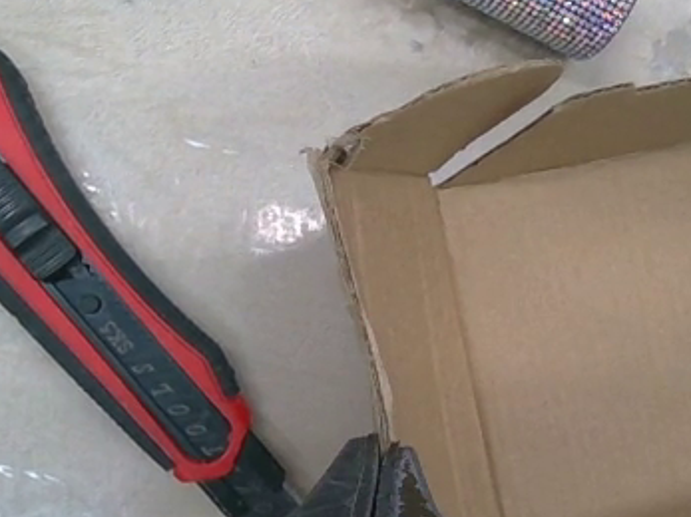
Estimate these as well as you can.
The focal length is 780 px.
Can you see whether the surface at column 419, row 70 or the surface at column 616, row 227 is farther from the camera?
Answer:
surface at column 419, row 70
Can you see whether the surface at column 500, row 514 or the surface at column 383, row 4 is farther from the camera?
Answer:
surface at column 383, row 4
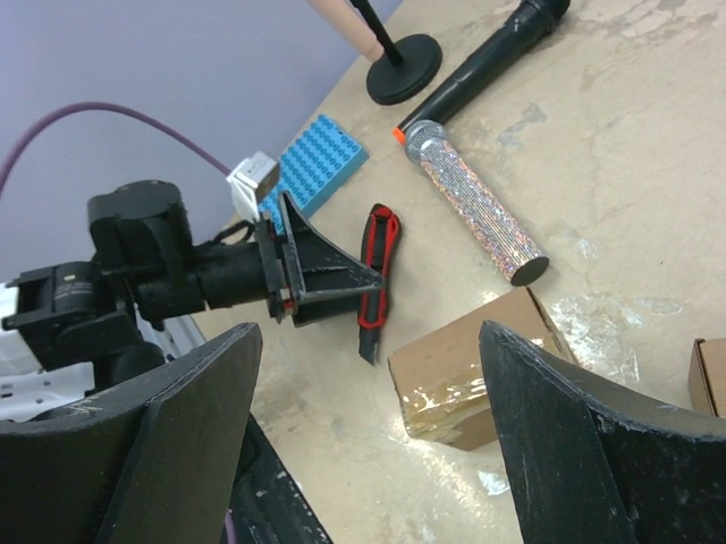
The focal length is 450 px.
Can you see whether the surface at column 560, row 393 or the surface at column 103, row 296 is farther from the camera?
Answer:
surface at column 103, row 296
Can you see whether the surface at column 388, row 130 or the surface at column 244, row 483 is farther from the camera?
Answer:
surface at column 388, row 130
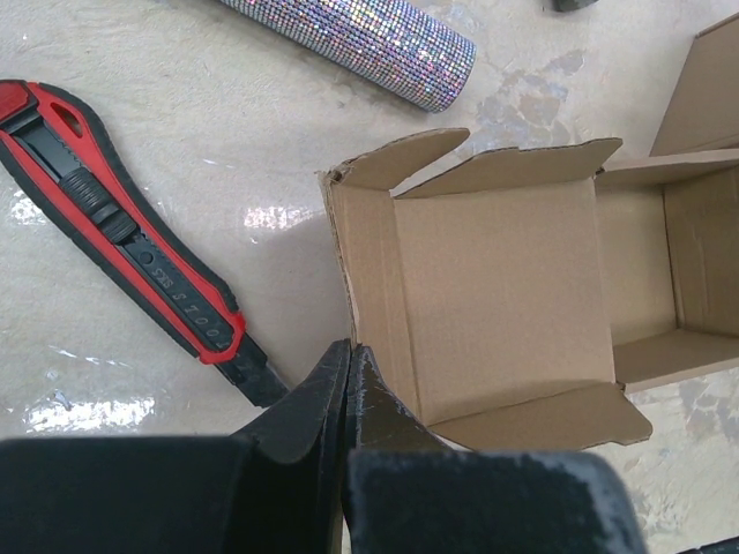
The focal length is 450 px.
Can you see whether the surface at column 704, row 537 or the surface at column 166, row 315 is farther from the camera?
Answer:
surface at column 704, row 537
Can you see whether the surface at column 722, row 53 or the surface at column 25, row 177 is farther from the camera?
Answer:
surface at column 722, row 53
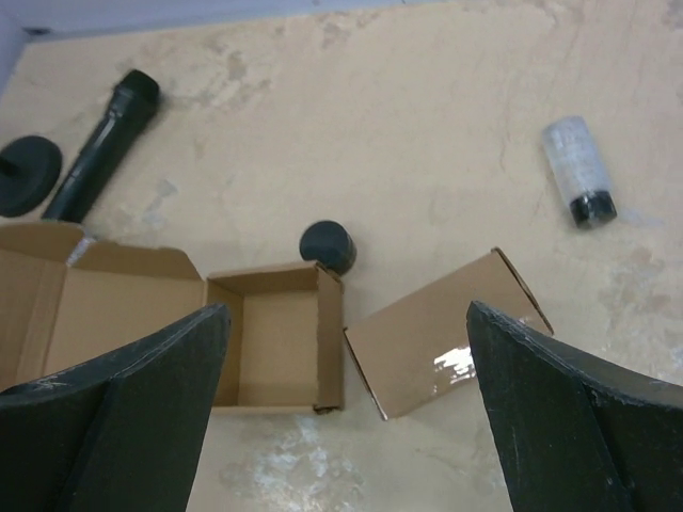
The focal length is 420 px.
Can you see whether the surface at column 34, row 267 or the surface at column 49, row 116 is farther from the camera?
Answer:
surface at column 49, row 116
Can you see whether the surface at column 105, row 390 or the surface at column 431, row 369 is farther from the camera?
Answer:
surface at column 431, row 369
